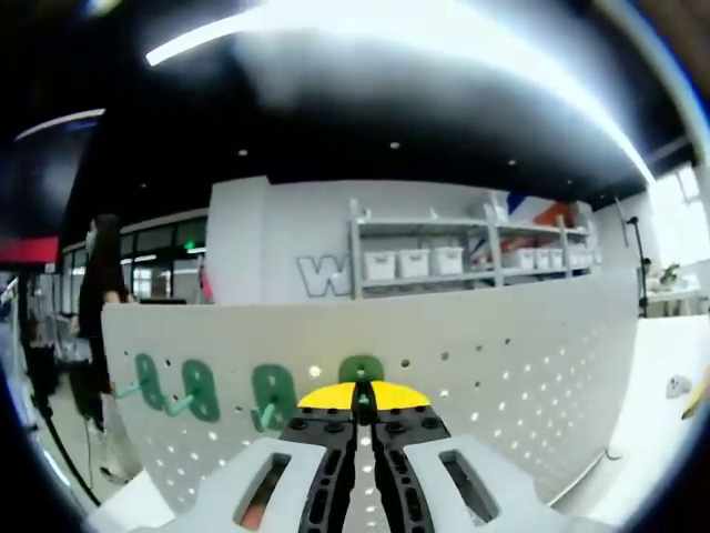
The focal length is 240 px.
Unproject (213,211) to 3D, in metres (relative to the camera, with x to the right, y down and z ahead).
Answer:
(-1.743, -0.716, 2.391)

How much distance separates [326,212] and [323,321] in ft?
8.970

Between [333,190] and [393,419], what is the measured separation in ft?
9.565

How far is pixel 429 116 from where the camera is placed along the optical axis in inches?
68.39

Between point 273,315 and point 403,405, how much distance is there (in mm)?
82

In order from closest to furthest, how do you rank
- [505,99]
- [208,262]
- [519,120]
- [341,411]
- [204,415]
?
[341,411] → [204,415] → [505,99] → [519,120] → [208,262]

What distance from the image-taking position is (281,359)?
0.393ft

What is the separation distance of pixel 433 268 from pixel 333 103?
172.7 cm

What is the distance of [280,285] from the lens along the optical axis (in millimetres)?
2586

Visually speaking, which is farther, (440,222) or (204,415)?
(440,222)

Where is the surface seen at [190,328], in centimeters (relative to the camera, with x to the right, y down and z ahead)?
(-10.3, 3.5, 11.5)

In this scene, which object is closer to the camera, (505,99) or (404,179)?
(505,99)

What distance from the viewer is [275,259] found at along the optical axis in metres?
2.616

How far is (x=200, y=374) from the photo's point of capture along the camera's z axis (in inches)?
4.41

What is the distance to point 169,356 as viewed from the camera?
0.361 feet

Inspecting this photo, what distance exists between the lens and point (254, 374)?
0.117m

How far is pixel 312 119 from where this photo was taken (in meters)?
1.747

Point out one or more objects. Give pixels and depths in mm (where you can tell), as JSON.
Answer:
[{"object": "white perforated mounting plate", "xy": [499, 355], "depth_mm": 134}, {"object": "person", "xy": [102, 300]}]
